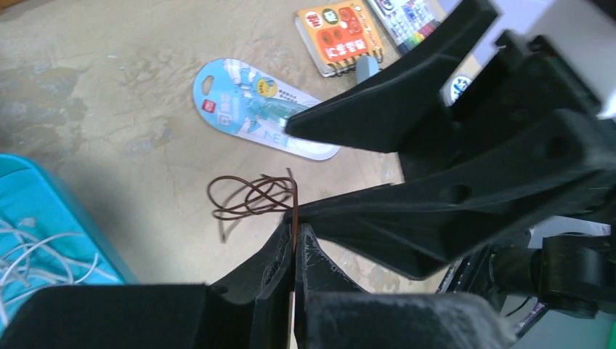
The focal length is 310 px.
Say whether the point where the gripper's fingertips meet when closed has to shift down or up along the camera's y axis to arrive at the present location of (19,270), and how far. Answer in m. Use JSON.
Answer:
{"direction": "down", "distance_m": 0.040}

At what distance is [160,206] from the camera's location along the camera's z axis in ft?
0.890

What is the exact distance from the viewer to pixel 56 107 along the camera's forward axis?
247 millimetres

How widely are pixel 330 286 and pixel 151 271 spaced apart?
23.5 centimetres

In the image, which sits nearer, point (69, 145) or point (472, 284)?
point (69, 145)

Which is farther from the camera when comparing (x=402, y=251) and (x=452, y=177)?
(x=402, y=251)

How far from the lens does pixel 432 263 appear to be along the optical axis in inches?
6.08

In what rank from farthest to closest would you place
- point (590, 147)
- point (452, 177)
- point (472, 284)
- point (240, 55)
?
1. point (472, 284)
2. point (240, 55)
3. point (452, 177)
4. point (590, 147)

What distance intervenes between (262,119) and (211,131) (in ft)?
0.177

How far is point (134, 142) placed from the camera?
269mm

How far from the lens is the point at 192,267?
0.906 ft

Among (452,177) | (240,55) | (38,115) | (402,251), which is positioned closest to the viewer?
(452,177)

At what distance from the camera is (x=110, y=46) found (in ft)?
0.893

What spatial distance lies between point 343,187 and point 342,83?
0.427 feet

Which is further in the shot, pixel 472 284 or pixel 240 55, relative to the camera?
pixel 472 284

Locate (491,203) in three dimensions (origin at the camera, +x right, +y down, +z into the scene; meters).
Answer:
(0.064, 0.009, 0.111)

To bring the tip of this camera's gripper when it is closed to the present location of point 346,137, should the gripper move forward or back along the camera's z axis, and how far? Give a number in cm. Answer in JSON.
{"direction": "forward", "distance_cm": 4.1}

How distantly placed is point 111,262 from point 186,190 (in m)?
0.093

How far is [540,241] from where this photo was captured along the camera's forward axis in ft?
1.545

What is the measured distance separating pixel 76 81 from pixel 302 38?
23.1 centimetres

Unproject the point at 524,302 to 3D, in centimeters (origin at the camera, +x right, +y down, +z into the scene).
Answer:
(31.1, 18.3, 45.4)

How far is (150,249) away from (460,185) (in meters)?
0.248

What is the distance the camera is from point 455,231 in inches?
5.57

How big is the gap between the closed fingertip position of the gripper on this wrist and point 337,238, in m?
0.023

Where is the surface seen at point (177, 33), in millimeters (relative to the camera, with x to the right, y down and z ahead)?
(-132, -140, 301)

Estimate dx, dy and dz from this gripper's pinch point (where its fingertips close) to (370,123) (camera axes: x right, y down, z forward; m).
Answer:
(0.041, -0.056, 0.033)

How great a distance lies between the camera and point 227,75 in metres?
0.315
